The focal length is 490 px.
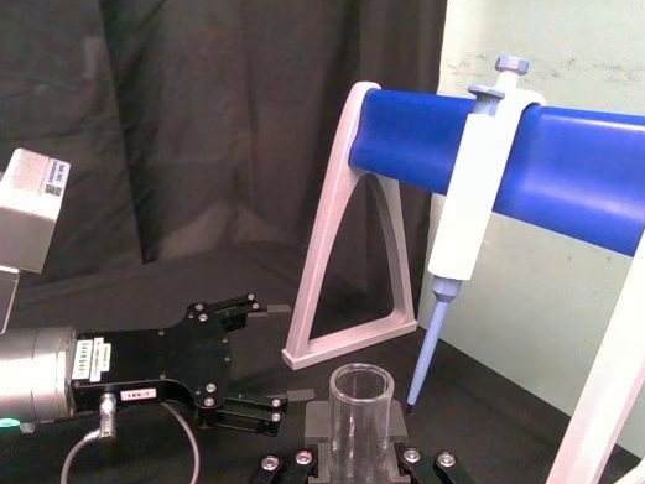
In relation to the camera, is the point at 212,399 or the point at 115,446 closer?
the point at 212,399

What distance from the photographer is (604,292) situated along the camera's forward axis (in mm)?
688

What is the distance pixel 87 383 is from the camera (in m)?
0.286

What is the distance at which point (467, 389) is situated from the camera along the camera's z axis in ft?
1.557

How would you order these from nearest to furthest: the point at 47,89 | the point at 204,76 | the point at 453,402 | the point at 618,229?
the point at 618,229
the point at 453,402
the point at 47,89
the point at 204,76

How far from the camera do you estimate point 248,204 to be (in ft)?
2.637

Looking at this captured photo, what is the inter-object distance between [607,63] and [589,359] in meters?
0.417

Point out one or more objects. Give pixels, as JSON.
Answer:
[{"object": "open tube", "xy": [360, 437]}]

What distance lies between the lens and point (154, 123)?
67.7cm

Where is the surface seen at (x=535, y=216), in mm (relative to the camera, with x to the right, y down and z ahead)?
(128, -16, 294)

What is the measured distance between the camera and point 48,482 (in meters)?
0.354

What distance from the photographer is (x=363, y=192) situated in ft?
2.754

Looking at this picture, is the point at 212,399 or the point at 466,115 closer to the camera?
the point at 212,399

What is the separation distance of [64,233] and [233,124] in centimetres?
28.5

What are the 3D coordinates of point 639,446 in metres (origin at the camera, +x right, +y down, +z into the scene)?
(0.444, 0.287, 0.673)

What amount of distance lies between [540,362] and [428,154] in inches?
22.92

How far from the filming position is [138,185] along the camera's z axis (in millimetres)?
693

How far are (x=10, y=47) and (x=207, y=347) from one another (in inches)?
18.30
